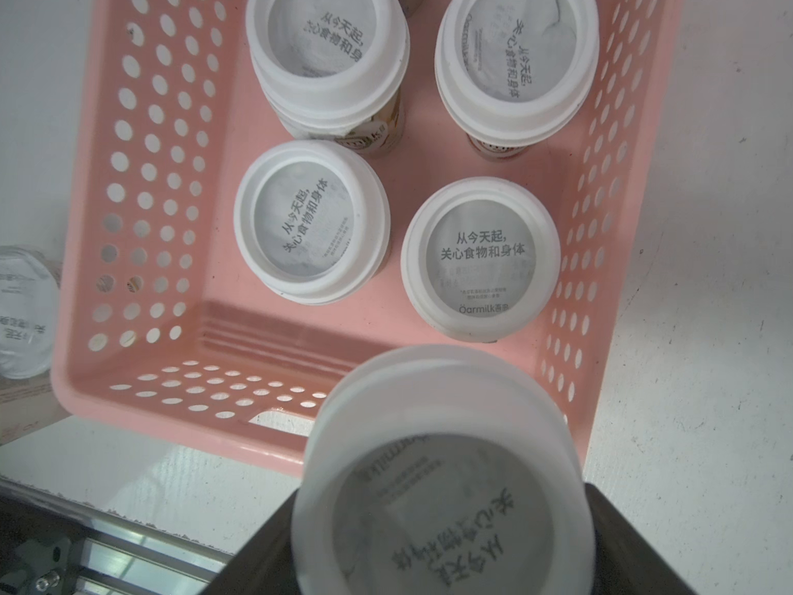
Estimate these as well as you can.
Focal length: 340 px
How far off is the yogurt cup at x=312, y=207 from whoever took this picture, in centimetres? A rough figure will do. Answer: 16 cm.
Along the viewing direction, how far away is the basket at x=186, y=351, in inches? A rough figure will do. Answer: Somewhere near 9 in.
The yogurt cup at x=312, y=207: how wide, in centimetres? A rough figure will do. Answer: Roughly 7 cm.
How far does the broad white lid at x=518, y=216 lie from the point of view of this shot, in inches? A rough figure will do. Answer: Its depth is about 6 in.
